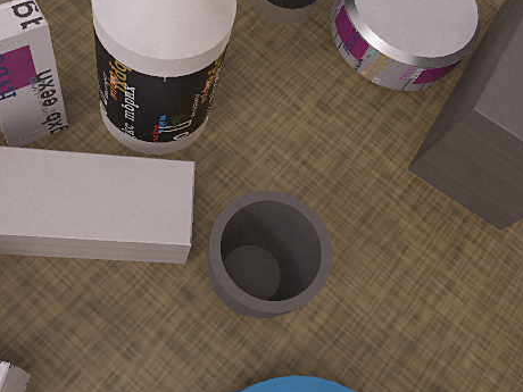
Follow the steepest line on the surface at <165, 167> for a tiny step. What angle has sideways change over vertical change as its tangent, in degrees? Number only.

90

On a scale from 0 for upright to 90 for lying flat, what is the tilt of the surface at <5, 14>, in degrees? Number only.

90

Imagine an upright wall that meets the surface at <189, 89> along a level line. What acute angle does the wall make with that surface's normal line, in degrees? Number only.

90

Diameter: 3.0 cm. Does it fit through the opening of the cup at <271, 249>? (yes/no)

yes

